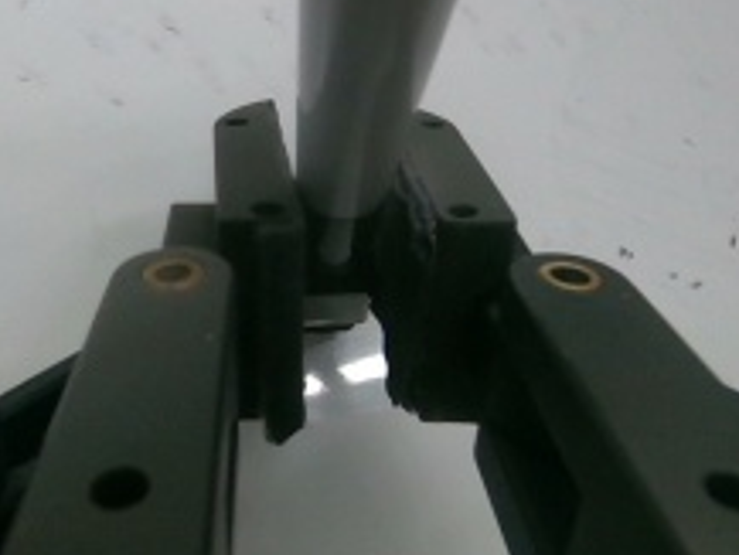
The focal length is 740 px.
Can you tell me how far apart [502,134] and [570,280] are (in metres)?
0.077

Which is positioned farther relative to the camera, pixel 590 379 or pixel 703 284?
pixel 703 284

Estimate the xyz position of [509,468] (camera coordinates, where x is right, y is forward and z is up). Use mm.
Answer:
(14, 82, -20)

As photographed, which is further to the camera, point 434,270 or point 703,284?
point 703,284

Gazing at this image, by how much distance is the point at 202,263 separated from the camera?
0.078 m

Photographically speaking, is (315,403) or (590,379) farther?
(315,403)

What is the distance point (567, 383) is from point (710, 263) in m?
0.115

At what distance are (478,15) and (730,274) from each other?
79mm

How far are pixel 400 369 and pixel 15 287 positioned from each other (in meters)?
0.055

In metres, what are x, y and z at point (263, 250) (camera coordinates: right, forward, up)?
(-0.012, 0.081, 0.003)

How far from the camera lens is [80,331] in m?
0.102

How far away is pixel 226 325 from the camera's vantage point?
0.229 feet

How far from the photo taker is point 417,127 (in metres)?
0.102

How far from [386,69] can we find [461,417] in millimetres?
46

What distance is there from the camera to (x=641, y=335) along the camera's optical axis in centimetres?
7.4

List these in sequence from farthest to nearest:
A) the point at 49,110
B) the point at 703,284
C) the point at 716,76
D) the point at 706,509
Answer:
the point at 716,76
the point at 703,284
the point at 49,110
the point at 706,509

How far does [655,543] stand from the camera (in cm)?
5.5

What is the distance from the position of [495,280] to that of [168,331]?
38 millimetres

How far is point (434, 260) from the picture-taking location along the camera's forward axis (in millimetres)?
84

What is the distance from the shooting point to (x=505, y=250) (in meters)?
0.085

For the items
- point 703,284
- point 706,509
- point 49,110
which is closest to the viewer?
point 706,509

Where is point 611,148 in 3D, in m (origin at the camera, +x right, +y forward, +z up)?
(0.053, 0.169, 0.029)

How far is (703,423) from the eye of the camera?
6.3 cm
